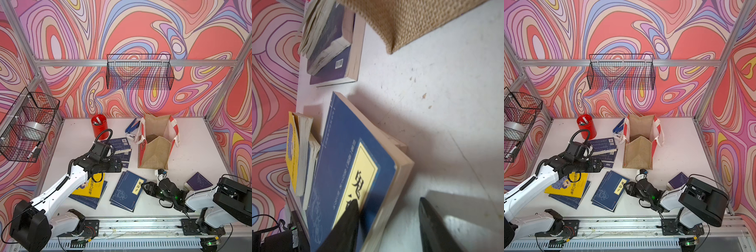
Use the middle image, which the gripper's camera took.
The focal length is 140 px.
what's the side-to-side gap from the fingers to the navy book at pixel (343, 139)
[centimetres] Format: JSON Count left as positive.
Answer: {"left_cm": 4.6}
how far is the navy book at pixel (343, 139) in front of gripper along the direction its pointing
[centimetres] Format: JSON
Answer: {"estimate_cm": 5.5}
